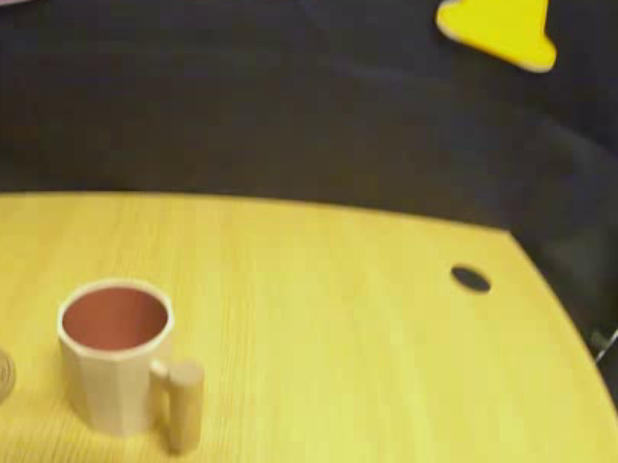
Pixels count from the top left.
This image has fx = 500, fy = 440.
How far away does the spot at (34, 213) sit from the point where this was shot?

57.8 centimetres

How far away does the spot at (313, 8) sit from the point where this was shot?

48.1 centimetres

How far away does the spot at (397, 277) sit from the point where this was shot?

57.0 centimetres

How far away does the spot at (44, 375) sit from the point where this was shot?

34.0 centimetres

